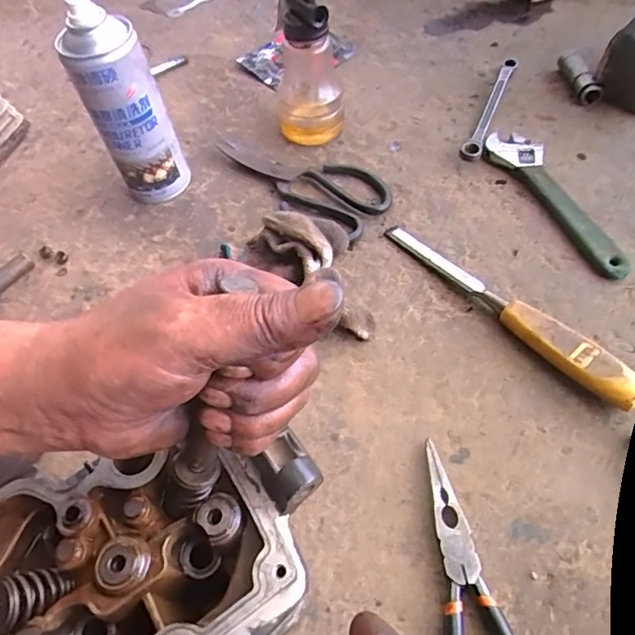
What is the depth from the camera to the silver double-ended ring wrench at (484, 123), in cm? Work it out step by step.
Edges: (516, 60), (466, 160)
Actual span across the view ≈ 12.6 cm
Span in the image = √((516 − 466)² + (160 − 60)²) = 112 px
Focal length ≈ 520 px
Depth = focal length × actual span ÷ span in the image = 520 × 12.6 ÷ 112 = 58.5 cm
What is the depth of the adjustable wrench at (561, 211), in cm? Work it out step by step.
Edges: (493, 132), (629, 272)
Actual span across the view ≈ 18.8 cm
Span in the image = √((629 − 493)² + (272 − 132)²) = 195 px
Depth = focal length × actual span ÷ span in the image = 520 × 18.8 ÷ 195 = 50.1 cm
